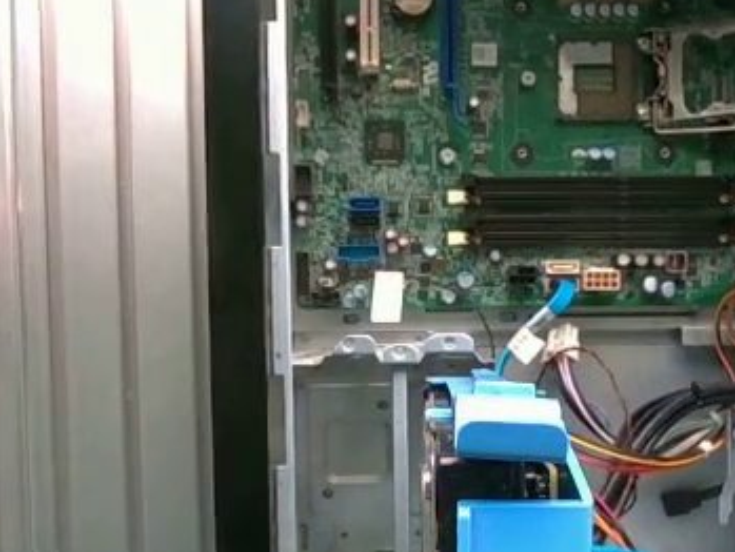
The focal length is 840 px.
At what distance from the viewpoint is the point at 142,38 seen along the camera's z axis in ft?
1.55

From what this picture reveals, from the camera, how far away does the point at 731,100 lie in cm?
42.6

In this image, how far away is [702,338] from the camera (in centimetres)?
42.8

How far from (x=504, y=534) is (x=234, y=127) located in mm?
200

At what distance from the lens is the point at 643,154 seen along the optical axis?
1.414 feet

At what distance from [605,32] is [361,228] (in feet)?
0.53

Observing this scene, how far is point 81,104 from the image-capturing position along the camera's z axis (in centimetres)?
47.2

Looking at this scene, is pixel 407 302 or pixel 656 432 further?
pixel 407 302

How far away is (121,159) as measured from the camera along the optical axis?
469mm

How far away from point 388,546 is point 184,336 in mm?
160

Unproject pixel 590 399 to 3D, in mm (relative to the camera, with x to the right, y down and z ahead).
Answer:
(120, 66, 436)

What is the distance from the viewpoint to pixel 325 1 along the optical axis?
442mm

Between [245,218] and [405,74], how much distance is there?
18.7 centimetres

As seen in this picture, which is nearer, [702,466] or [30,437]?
[702,466]

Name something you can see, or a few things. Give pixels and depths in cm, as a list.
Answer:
- disk (517, 548): 11.7 cm

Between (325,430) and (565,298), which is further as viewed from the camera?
(325,430)

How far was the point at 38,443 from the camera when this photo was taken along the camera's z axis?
466 mm

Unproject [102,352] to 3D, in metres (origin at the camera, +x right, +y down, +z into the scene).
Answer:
(-0.144, 0.043, 0.466)
